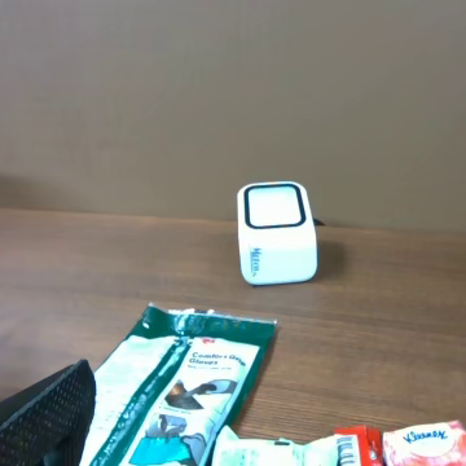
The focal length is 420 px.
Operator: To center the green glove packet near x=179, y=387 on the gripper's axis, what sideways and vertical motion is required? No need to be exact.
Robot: The horizontal and vertical correction to target the green glove packet near x=179, y=387 is 9 centimetres to the left and 18 centimetres down.
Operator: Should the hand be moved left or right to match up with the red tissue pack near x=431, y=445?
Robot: Aligning the TCP with the red tissue pack near x=431, y=445 requires a shift to the right.
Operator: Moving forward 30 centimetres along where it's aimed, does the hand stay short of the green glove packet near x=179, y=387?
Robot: Nope.
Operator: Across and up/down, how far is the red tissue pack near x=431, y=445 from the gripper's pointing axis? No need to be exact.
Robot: The sideways and vertical offset from the gripper's axis to the red tissue pack near x=431, y=445 is 9 centimetres to the right and 17 centimetres down.
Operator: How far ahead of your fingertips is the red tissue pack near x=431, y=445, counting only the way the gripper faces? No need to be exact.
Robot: Along the gripper's pointing direction, the red tissue pack near x=431, y=445 lies ahead of the fingertips by 12 centimetres.
